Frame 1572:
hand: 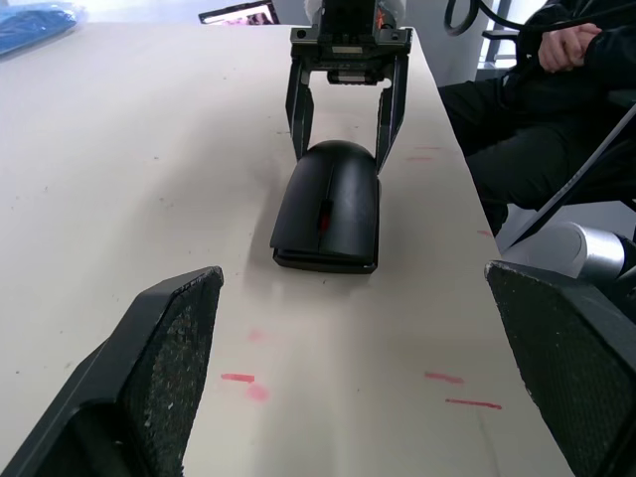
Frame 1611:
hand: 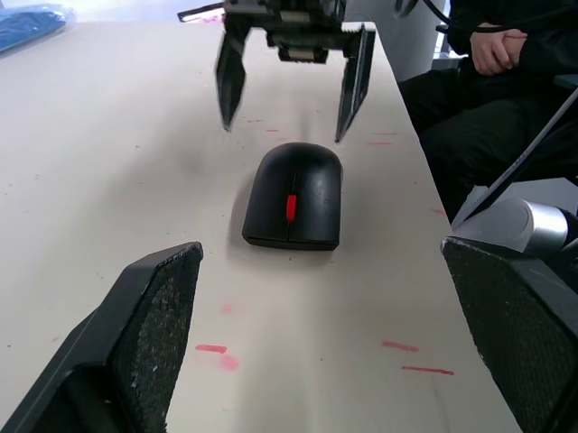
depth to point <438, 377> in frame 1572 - 16.8 cm.
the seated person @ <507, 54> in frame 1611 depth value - 80.8 cm.
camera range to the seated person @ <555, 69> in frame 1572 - 83.7 cm.
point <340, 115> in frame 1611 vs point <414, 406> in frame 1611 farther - Point <340, 115> in frame 1611.
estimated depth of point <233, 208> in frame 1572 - 26.9 cm.
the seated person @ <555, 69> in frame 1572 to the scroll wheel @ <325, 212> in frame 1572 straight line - 88.1 cm.
